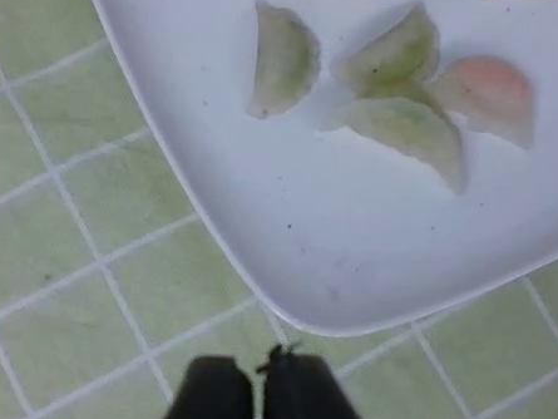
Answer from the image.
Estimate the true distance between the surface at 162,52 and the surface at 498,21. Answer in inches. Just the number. 5.4
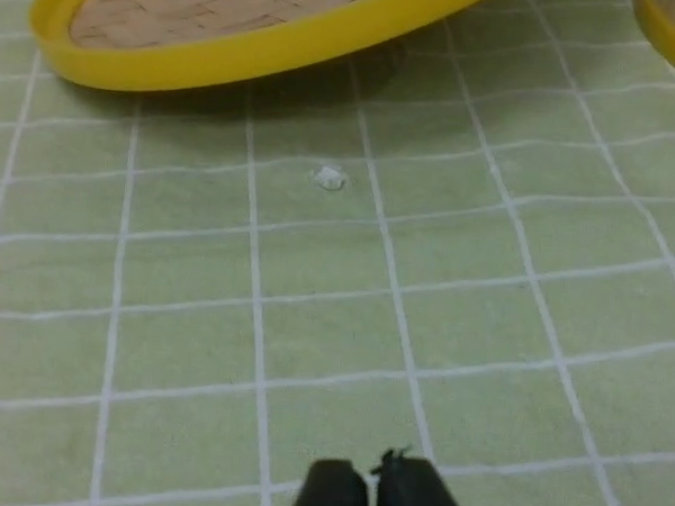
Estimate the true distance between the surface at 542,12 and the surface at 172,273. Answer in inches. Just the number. 9.7
